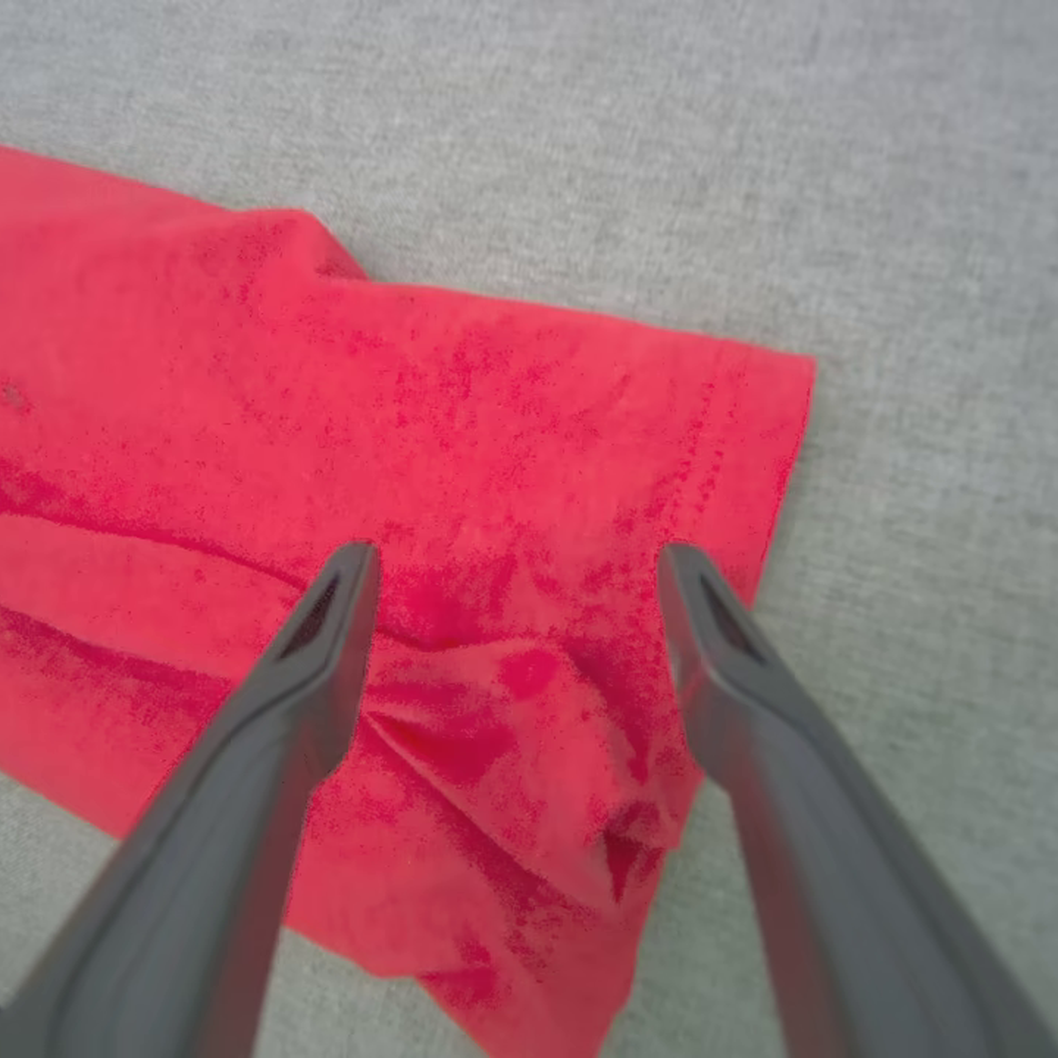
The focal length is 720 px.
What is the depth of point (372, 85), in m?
0.17
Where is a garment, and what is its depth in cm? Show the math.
Location: (160, 369)
Endpoints: (31, 786), (199, 201)
Apparent size = sqrt((199 - 31)^2 + (786 - 201)^2) = 609 px
Physical size ≈ 13.4 cm
Distance from the camera = focal length * physical size / apparent size = 720 * 13.4 / 609 = 15.8 cm
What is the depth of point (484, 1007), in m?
0.12
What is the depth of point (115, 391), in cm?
15.6
